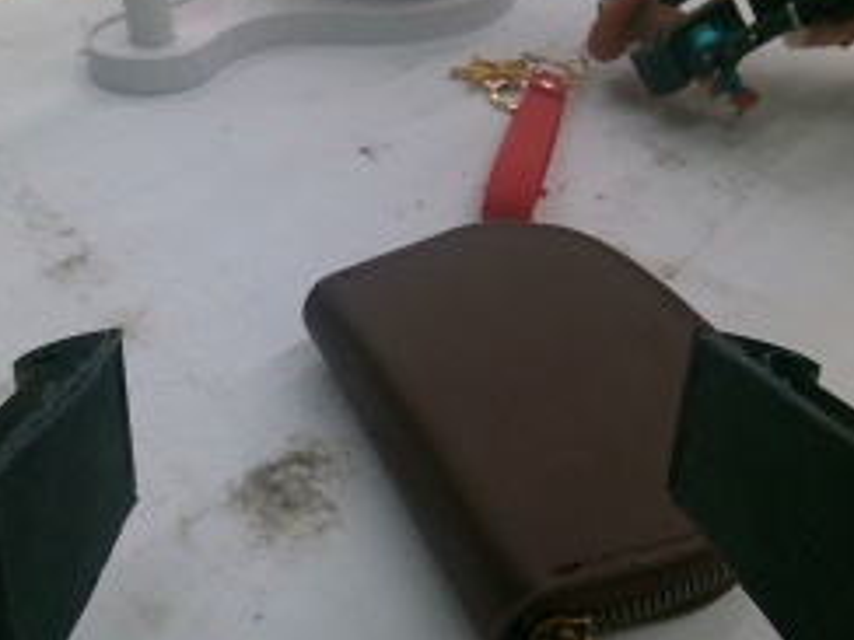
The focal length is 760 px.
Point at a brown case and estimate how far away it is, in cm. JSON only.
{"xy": [502, 340], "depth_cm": 18.3}
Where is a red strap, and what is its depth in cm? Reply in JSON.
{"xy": [519, 169], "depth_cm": 26.1}
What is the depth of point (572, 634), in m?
0.143
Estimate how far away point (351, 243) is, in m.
0.253
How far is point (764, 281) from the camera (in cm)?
24.3
